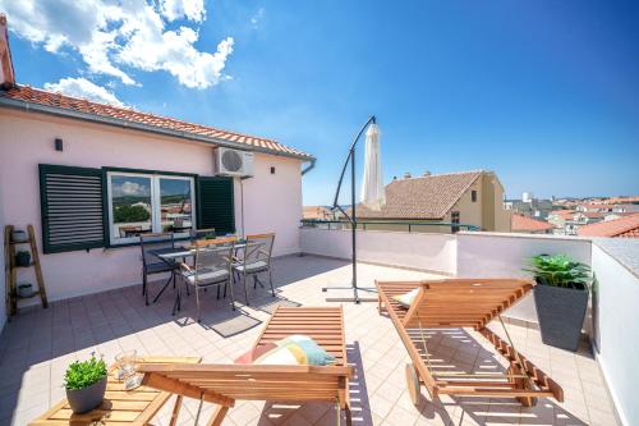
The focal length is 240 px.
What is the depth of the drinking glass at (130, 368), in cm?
164.7
